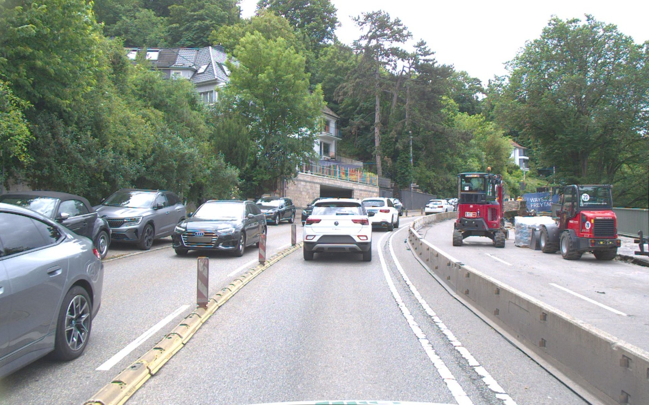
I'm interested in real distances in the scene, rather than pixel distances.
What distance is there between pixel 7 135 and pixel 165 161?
39.5ft

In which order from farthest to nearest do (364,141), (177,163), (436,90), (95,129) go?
(364,141) > (436,90) > (177,163) > (95,129)

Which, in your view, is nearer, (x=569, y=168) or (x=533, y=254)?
(x=533, y=254)

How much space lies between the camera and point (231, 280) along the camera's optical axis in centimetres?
1048

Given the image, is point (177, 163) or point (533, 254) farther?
point (177, 163)

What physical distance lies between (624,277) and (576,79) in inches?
1058

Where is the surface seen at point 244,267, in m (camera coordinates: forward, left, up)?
(12.38, 1.94, -1.48)

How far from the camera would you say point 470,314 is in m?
7.57

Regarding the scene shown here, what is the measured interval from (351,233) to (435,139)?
206 feet

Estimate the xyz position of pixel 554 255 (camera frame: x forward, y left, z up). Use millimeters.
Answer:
(15972, -6561, -1571)

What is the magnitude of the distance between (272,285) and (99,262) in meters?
4.60

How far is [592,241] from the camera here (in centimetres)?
1425

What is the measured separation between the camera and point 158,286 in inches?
377

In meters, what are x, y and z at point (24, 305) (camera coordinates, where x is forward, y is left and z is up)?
(4.16, 2.32, -0.77)

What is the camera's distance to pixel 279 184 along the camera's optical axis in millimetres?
43002

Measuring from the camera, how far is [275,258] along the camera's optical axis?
1379cm

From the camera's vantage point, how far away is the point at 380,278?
36.1 ft

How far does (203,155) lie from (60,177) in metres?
9.33

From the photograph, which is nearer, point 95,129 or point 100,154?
point 95,129

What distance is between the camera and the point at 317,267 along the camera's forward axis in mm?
12724

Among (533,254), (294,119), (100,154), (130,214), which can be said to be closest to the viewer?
(130,214)

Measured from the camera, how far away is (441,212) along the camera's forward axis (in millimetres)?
40724

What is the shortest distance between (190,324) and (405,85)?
5654cm
